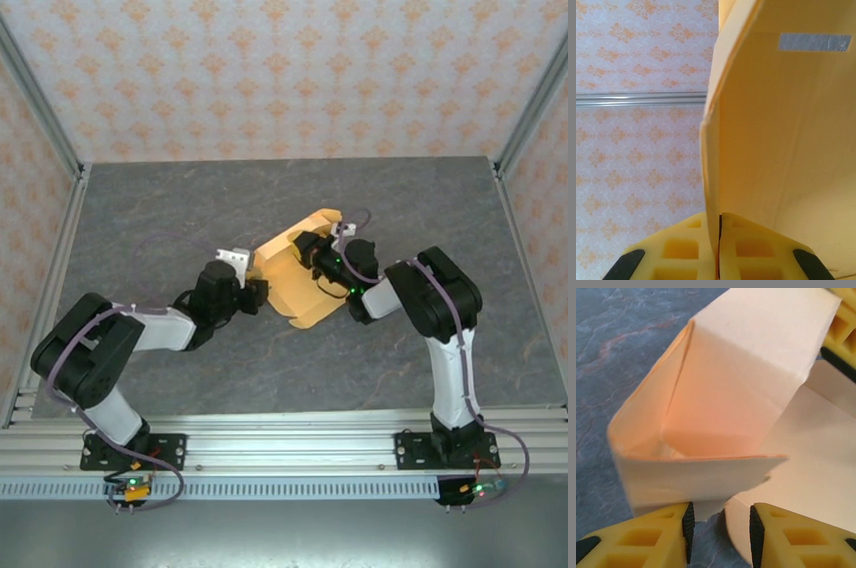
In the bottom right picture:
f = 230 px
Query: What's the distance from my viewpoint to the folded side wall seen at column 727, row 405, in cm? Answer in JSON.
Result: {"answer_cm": 7.9}
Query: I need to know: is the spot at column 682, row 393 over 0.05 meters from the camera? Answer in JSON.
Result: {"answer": true}
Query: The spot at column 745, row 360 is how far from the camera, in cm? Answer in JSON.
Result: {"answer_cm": 7.0}
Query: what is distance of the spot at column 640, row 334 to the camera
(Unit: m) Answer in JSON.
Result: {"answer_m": 0.196}
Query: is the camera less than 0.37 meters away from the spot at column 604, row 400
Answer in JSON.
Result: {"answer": true}
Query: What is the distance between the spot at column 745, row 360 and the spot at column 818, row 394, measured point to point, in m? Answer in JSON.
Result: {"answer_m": 0.181}
